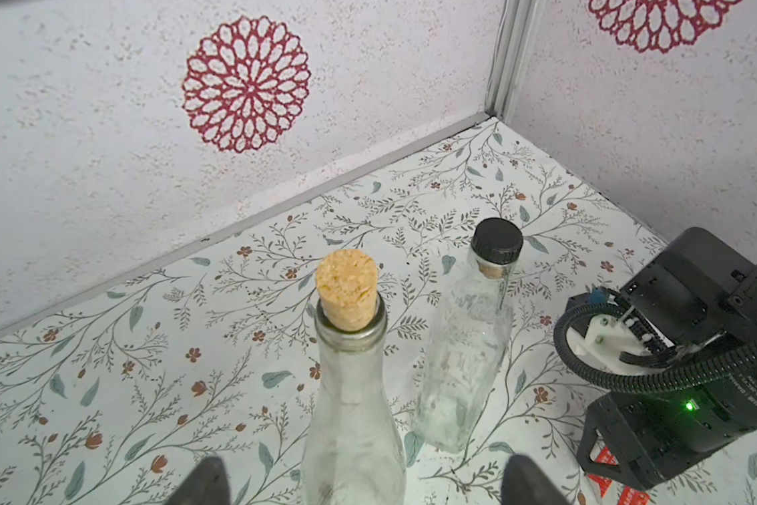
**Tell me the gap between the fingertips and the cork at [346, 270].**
7.0 cm

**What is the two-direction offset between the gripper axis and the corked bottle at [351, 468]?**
left by 1.1 cm, then down by 13.2 cm

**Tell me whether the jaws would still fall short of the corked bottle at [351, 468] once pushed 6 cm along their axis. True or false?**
true

